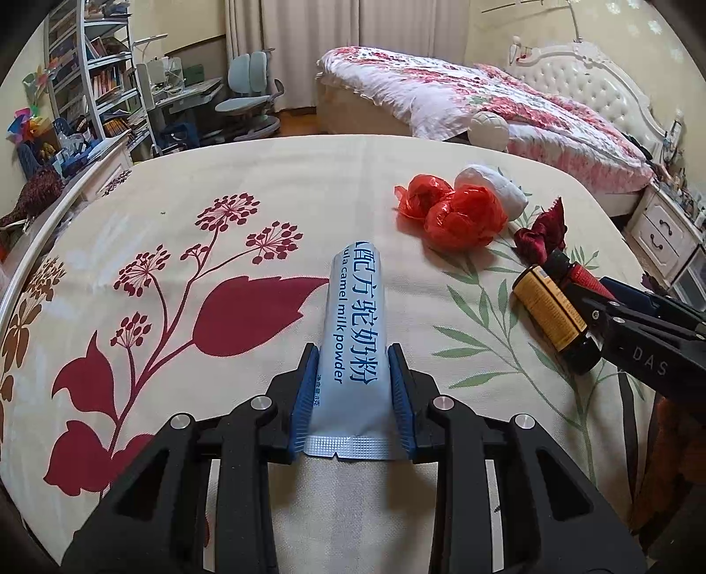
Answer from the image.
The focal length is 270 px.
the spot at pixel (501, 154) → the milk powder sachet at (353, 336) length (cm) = 34.0
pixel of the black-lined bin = Not found
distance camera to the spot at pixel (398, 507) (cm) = 8.1
